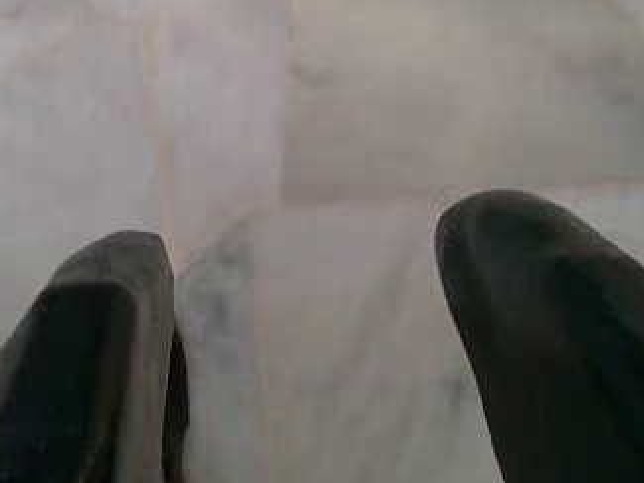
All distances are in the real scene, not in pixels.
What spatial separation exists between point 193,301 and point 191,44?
20.7 centimetres

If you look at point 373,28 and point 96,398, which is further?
point 373,28

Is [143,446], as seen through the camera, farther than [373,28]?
No

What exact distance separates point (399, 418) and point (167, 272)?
58.2 cm

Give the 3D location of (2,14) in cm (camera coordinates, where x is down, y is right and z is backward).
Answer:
(-18.3, -25.7, -60.1)

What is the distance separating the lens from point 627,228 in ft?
2.242

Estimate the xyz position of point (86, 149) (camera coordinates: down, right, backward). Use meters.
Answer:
(-0.073, -0.189, -0.613)

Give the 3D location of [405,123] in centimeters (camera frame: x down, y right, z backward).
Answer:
(-9.5, 6.5, -65.1)

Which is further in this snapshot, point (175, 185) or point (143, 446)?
point (175, 185)

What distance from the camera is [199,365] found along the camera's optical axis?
2.070ft

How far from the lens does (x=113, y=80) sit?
0.614 m

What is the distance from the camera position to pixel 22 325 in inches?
2.65

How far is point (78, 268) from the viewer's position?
7.7cm

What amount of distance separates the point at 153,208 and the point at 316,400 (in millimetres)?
202

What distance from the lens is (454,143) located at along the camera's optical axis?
2.157 ft

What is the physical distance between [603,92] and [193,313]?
1.243ft

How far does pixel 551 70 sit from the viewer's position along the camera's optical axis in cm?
67.0

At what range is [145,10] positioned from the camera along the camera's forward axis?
617mm

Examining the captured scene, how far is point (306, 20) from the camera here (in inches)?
25.06

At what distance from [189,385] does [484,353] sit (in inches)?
22.18

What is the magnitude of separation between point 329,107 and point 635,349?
58.5 centimetres
